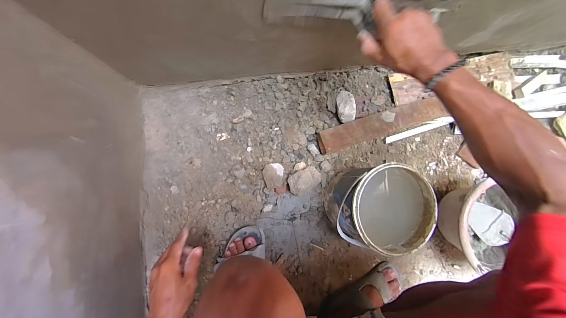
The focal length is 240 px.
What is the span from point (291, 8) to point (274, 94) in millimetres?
275

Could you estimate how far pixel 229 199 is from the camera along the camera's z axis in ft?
1.975

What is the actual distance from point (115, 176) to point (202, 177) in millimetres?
196

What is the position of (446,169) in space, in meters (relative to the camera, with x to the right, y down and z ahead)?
(0.469, 0.029, 0.683)

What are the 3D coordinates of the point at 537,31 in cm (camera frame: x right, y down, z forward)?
(59.6, -30.0, 55.9)

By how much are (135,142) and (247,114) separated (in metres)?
0.267

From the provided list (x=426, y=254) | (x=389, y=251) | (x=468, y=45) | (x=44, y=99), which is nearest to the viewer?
(x=44, y=99)

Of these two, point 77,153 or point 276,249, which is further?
point 276,249

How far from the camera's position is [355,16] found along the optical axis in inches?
14.53

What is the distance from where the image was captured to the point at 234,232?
1.951 ft

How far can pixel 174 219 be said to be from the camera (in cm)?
59.8

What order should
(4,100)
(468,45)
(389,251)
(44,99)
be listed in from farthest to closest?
(468,45) > (389,251) > (44,99) > (4,100)

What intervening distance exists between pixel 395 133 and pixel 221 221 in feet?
1.794

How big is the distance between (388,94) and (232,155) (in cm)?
47.1

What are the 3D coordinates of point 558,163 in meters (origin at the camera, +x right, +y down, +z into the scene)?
(0.312, 0.005, 0.270)

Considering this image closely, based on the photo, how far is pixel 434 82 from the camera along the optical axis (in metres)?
0.329

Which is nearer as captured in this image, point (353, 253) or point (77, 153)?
point (77, 153)

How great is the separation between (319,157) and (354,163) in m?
0.103

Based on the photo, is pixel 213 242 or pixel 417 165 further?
pixel 417 165

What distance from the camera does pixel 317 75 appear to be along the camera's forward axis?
632 millimetres

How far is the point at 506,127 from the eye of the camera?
0.959 feet

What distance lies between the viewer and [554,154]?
272 mm

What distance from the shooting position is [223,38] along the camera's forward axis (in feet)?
1.351
